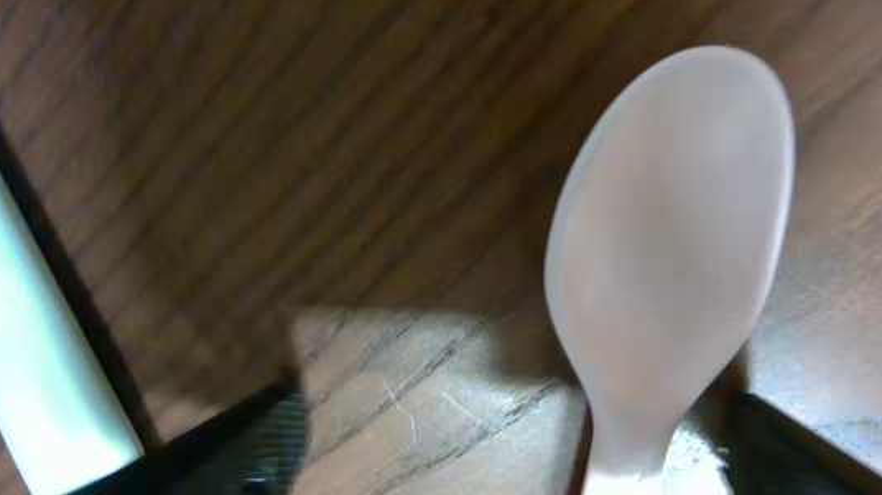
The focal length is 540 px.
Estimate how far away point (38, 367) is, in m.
0.09
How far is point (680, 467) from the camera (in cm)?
9.8
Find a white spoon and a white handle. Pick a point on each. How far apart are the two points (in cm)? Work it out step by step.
White spoon: at (672, 255), depth: about 7.8 cm
White handle: at (48, 352), depth: about 8.8 cm
Difference in the image plane: about 10.2 cm
Depth difference = 8.8 - 7.8 = 1.0 cm
Straight-line distance = sqrt(difference in the image plane^2 + depth difference^2) = sqrt(10.2^2 + 1.0^2) = 10.2 cm
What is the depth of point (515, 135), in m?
0.08
